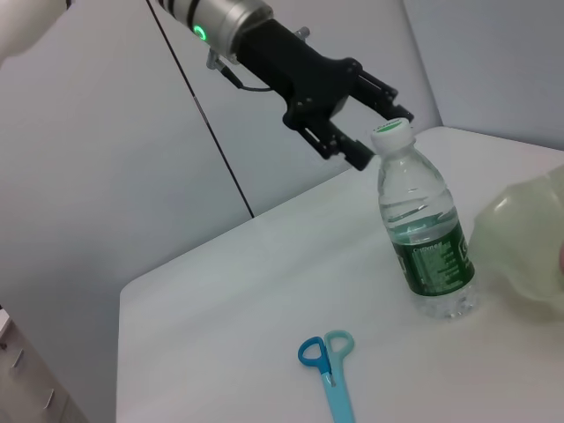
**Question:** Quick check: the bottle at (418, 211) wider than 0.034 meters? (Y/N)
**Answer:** Y

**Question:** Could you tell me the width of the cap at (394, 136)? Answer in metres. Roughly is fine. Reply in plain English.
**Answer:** The cap at (394, 136) measures 0.03 meters across.

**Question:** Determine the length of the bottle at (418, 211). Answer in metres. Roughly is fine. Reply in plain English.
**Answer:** At its longest, the bottle at (418, 211) measures roughly 0.18 meters.

